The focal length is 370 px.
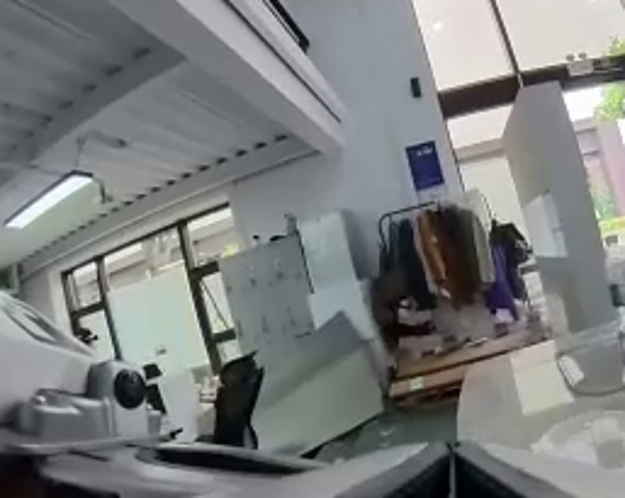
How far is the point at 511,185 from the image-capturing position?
3.332m

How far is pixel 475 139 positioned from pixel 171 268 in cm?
395.2

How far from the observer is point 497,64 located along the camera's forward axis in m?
3.361

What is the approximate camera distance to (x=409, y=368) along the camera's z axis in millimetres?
2788

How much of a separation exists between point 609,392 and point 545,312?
108.26 inches

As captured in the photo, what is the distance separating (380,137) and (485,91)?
4.110 ft

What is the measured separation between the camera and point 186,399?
13.408ft

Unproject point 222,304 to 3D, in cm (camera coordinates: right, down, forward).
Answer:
(-109.8, 66.2, 461.6)

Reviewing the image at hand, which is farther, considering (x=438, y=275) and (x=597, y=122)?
(x=597, y=122)

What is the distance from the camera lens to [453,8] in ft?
11.622

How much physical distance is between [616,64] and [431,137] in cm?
230.7

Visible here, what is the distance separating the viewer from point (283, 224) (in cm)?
391.8

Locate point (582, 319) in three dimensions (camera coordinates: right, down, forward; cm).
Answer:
(153.3, 42.4, 169.9)

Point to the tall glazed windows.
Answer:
(558, 54)

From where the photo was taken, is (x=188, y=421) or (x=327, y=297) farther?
(x=188, y=421)

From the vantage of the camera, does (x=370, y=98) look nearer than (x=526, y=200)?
No

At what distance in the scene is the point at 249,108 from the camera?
3131mm

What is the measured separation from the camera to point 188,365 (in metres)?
4.714
